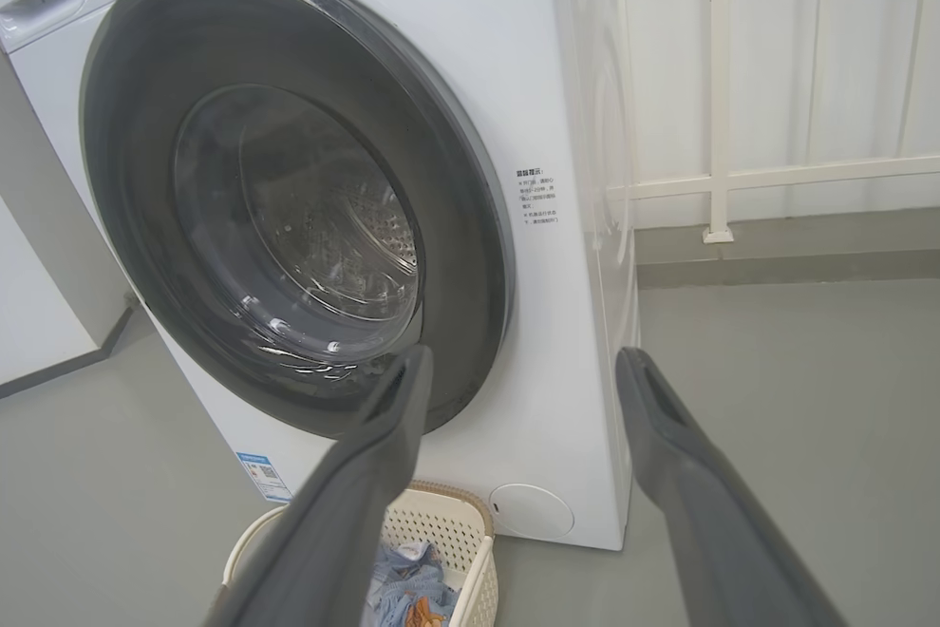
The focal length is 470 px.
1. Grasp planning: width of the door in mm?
451
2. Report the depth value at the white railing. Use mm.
1088
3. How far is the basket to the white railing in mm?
1202
